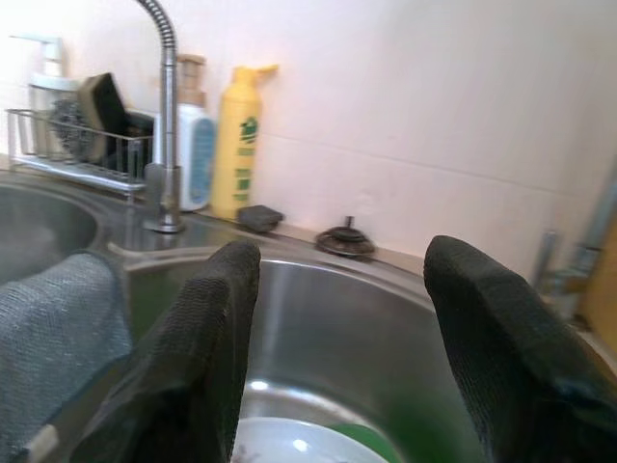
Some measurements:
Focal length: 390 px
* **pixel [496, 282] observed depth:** 7 cm.
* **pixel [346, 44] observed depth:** 46 cm.
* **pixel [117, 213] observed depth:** 48 cm.
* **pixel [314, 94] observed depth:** 49 cm.
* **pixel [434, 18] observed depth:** 43 cm.
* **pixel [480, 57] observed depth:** 43 cm.
